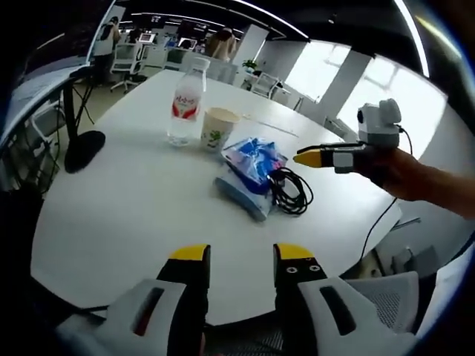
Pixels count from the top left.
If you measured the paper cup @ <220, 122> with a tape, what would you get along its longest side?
A ruler laid along the paper cup @ <220, 122> would read about 9.3 cm.
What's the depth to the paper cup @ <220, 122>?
From where the picture was taken, the paper cup @ <220, 122> is about 27.0 cm away.
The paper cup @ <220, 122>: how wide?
The breadth of the paper cup @ <220, 122> is about 5.7 cm.
